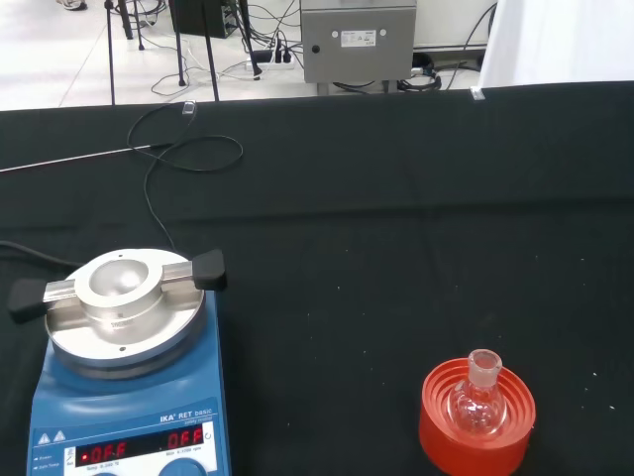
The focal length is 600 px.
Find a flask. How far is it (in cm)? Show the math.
Pixel: (478, 402)
Edge pixels: (477, 349), (477, 436)
Size in the image = 436 - 349 = 87 px
True size: about 7.3 cm
Depth = focal length * true size / size in the image = 600 * 7.3 / 87 = 50.3 cm
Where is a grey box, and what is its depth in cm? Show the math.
Pixel: (359, 40)
Edge pixels: (302, 41), (412, 41)
Size in the image = 412 - 302 = 110 px
True size: about 42.1 cm
Depth = focal length * true size / size in the image = 600 * 42.1 / 110 = 229.6 cm
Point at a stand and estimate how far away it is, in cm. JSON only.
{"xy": [460, 455], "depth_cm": 49.8}
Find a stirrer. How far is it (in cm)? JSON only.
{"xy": [125, 398], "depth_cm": 51.3}
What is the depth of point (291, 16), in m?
2.98
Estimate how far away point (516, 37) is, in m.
1.92
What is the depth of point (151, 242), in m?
0.76
